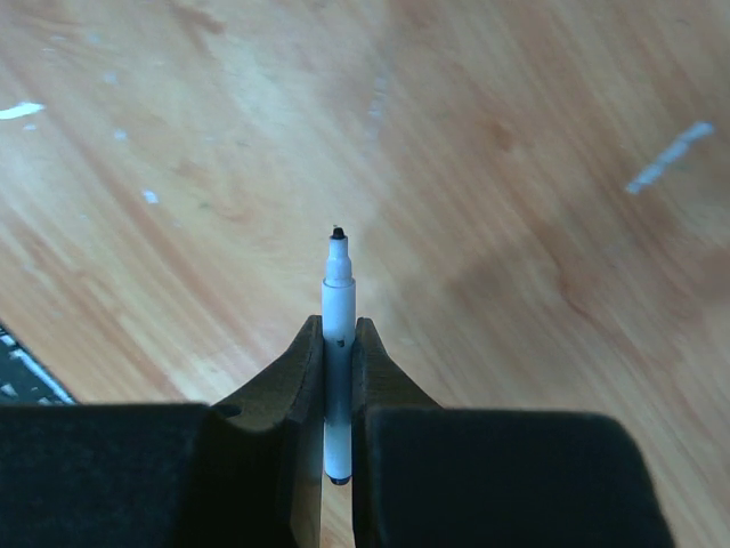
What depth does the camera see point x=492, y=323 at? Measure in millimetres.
Roughly 165 mm

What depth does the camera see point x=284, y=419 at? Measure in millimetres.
Roughly 69 mm

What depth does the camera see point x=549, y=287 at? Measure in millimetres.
Roughly 155 mm

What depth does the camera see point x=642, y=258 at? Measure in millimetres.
Roughly 143 mm

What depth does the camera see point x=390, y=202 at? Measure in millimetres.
Roughly 158 mm

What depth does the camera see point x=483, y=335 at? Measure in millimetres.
Roughly 168 mm

